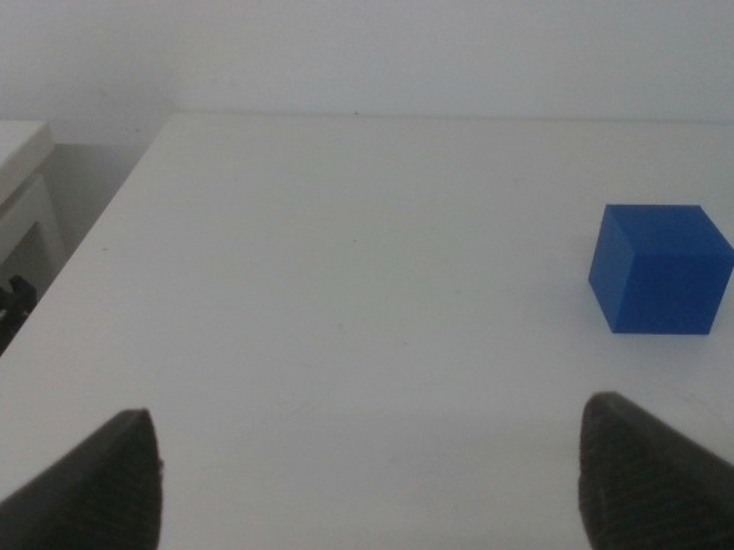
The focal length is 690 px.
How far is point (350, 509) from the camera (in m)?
0.273
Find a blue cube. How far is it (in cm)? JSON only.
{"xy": [664, 260], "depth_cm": 33.3}
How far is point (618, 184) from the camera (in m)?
0.511
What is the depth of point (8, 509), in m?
0.084
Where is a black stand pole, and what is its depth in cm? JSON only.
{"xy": [2, 307], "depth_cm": 46.2}
